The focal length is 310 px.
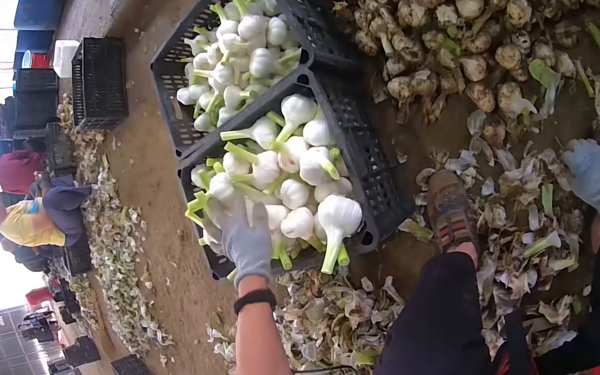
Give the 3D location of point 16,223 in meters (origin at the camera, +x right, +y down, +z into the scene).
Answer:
(-1.680, 0.259, 1.280)

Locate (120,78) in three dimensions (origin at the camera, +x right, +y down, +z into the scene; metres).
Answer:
(-0.859, -0.533, 1.256)

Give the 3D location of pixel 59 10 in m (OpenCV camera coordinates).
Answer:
(-2.264, -1.730, 1.960)

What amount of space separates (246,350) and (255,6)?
628 millimetres

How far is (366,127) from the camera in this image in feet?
1.872

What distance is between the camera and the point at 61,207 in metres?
1.453

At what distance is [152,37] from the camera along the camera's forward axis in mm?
1086

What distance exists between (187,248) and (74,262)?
1.828 meters

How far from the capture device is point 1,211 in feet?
4.113

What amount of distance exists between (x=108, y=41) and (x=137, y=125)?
19.46 inches

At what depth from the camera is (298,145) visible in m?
0.502

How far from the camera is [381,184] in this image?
21.08 inches

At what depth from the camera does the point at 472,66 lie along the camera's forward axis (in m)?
0.443

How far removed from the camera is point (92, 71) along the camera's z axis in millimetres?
1193

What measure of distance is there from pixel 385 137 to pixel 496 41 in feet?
1.022

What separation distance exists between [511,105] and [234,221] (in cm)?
53.4

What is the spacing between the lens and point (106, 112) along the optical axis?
1288 millimetres

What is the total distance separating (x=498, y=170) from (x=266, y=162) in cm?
44.2
